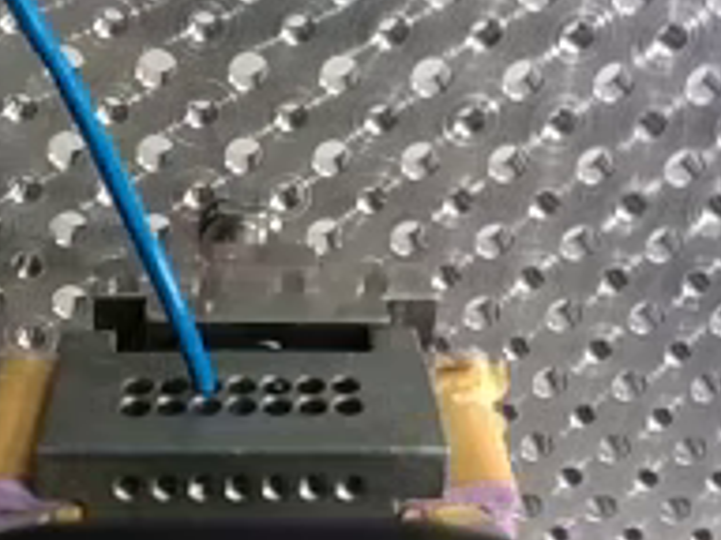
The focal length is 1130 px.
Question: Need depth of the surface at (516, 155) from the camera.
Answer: I'd say 27.0 cm.

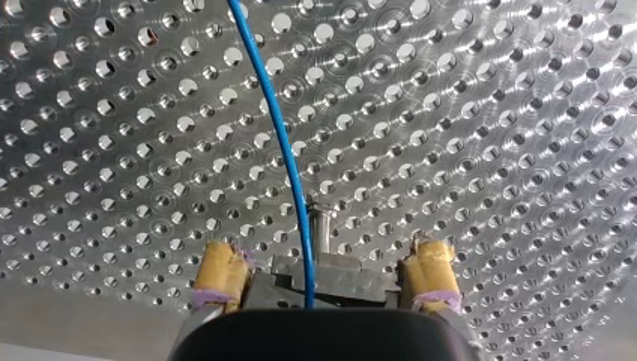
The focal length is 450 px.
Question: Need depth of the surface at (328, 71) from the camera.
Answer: I'd say 22.6 cm.

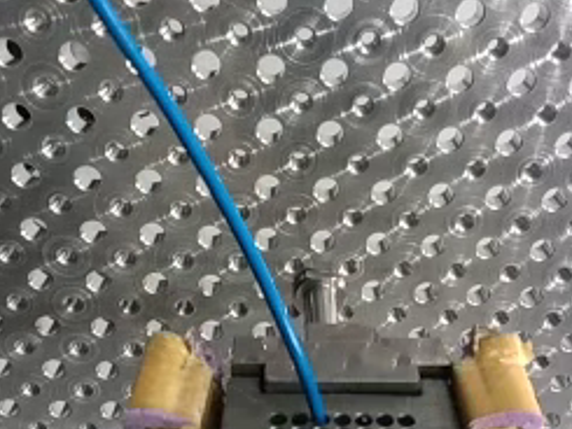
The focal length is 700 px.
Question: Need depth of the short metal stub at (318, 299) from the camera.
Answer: I'd say 25.2 cm.

